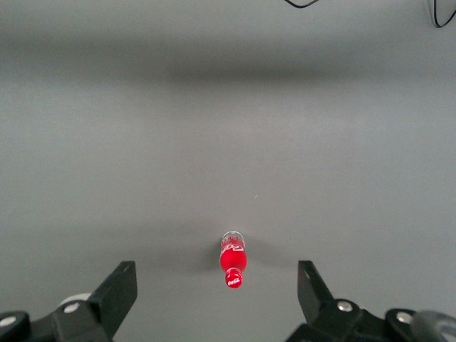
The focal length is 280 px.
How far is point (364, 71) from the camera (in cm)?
61.0
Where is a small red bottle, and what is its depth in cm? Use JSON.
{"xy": [233, 260], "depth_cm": 52.9}
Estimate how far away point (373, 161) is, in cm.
62.4
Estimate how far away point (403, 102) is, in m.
0.62
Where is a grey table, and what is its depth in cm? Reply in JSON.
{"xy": [214, 142], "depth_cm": 62.2}
